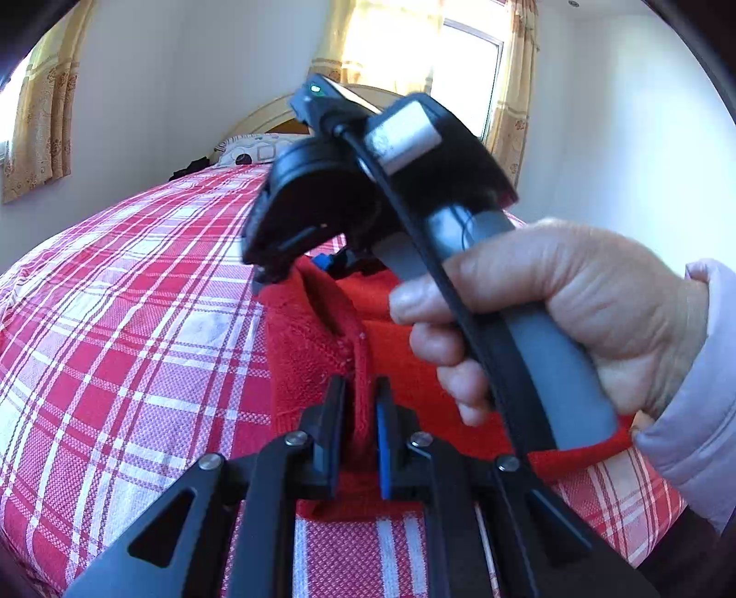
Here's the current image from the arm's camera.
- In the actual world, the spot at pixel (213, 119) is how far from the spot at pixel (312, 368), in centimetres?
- Roughly 201.1 cm in a straight line.
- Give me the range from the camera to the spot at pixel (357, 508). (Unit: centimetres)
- Roughly 11.1 cm from the viewpoint.
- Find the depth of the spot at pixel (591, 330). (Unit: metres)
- That's 0.067 m.
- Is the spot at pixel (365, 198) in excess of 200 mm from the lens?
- No.
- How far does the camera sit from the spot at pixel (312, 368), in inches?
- 5.2 in, roughly.
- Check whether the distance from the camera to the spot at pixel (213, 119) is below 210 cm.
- Yes.
